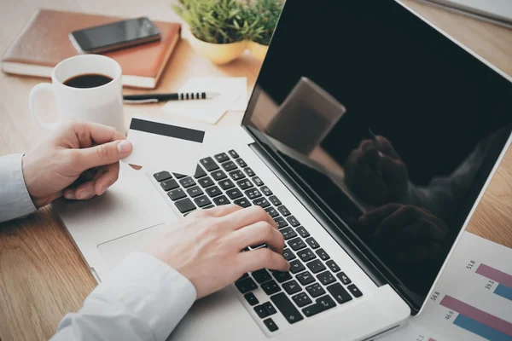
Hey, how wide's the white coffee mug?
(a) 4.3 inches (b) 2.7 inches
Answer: (a) 4.3 inches
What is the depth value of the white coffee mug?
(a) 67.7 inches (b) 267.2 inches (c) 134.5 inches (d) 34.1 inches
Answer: (d) 34.1 inches
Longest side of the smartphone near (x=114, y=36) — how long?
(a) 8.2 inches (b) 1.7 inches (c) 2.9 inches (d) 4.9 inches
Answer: (d) 4.9 inches
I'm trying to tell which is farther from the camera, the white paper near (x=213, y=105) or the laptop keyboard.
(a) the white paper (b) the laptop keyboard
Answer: (a) the white paper
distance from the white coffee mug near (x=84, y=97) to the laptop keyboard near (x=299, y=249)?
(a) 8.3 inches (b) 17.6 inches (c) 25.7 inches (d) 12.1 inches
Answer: (d) 12.1 inches
